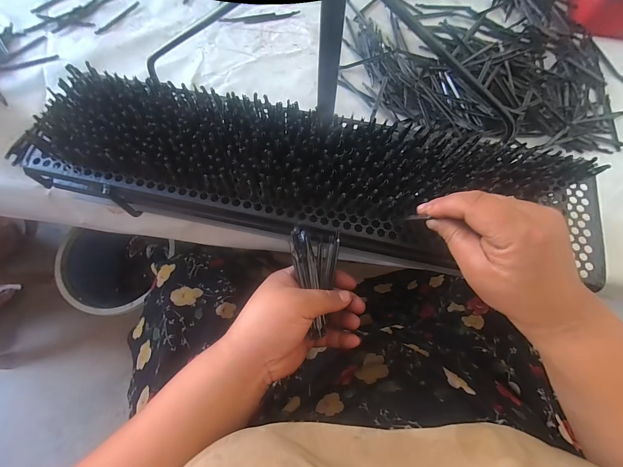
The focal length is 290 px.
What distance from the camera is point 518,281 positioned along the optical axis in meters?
0.203

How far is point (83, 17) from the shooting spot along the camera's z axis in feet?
1.608

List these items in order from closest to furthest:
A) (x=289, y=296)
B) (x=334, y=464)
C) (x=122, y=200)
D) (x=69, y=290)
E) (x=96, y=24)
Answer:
(x=334, y=464) → (x=289, y=296) → (x=122, y=200) → (x=96, y=24) → (x=69, y=290)

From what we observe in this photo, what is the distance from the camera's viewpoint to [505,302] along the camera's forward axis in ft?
0.725

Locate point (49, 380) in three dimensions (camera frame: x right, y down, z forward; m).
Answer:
(-0.727, 0.408, 0.811)

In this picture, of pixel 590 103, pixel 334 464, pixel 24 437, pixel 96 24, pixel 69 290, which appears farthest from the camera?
pixel 24 437

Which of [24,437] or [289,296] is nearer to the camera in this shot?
[289,296]

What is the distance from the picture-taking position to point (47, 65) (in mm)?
457

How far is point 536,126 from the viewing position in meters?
0.427

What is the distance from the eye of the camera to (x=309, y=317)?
25.3 centimetres

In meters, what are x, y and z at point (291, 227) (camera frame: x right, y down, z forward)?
(-0.021, -0.006, 0.306)

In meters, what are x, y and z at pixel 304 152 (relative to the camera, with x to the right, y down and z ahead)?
(-0.007, -0.080, 0.290)

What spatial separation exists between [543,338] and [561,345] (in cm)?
1.1

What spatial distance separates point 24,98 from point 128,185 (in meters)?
0.316

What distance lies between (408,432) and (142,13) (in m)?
0.701

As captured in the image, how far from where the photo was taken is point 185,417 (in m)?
0.220

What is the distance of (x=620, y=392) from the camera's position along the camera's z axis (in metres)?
0.197

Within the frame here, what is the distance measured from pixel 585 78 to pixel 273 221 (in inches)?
21.67

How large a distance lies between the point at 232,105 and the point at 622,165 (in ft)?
1.778

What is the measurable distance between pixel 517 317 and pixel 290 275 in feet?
0.627

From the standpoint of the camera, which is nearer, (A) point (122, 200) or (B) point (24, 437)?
(A) point (122, 200)

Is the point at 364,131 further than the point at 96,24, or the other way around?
the point at 96,24

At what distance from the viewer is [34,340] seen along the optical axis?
32.32 inches
